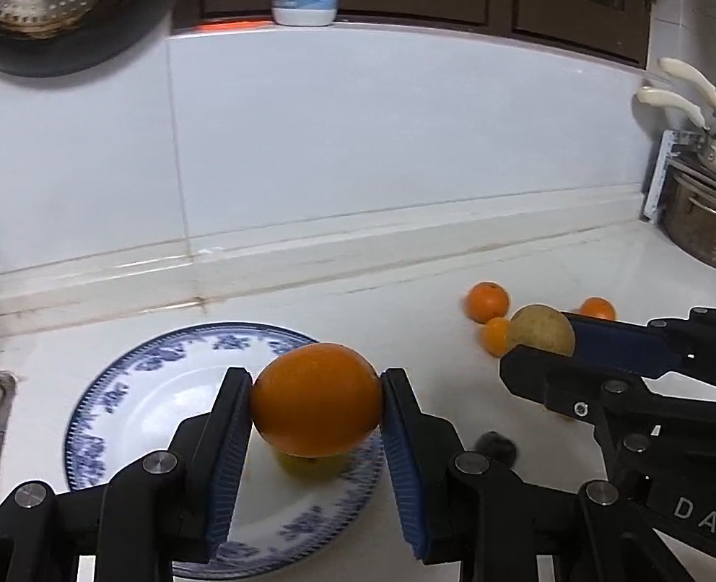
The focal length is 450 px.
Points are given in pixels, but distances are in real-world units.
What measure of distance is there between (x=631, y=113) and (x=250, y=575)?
724mm

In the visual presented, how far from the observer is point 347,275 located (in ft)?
1.520

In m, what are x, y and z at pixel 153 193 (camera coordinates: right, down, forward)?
(-0.178, -0.085, 0.351)

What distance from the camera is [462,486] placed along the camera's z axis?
7.5cm

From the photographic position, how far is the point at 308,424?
102 millimetres

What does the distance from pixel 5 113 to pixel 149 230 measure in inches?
6.82

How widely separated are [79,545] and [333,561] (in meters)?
0.191

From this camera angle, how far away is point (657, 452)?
93 millimetres

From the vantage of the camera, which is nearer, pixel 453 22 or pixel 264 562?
pixel 264 562

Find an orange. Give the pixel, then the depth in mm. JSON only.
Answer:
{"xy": [317, 402], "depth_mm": 104}

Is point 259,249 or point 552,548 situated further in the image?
point 259,249

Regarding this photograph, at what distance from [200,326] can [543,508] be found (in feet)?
1.093

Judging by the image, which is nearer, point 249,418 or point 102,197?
point 249,418

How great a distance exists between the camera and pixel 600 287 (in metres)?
0.475

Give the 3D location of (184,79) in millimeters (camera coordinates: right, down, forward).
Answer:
(-138, -171, 310)

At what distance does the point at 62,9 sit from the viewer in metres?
0.207

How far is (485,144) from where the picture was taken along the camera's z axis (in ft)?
1.535

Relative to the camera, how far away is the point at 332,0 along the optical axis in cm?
33.2

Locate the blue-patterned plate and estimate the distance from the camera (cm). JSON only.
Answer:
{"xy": [118, 413], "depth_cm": 27.9}
